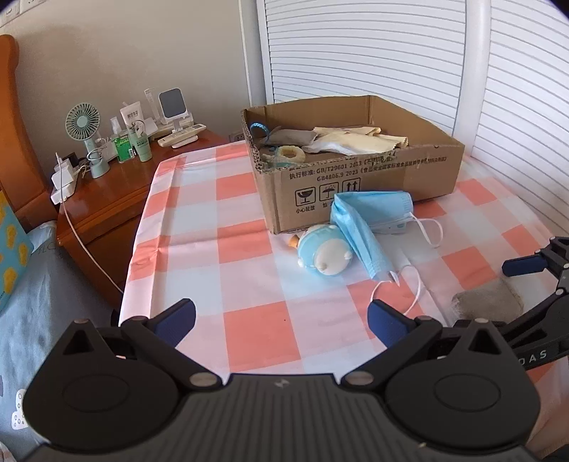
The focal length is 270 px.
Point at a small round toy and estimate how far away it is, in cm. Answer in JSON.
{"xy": [323, 247], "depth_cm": 21.7}
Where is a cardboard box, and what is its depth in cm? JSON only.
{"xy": [297, 196], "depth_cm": 25.0}
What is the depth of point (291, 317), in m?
0.213
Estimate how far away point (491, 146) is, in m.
0.374
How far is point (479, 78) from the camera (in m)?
0.318
